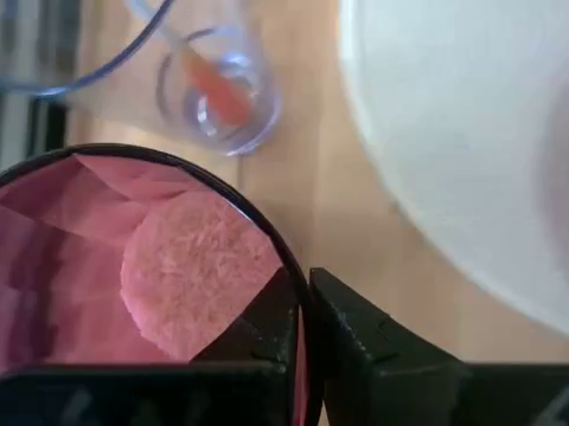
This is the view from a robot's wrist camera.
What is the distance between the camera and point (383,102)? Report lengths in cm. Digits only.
22.6
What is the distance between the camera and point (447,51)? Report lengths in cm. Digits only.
22.0
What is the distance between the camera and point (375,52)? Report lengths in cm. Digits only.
22.8
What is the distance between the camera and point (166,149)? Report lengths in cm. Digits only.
25.6
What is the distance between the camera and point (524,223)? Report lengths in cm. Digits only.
20.7
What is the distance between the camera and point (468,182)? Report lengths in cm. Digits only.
21.4
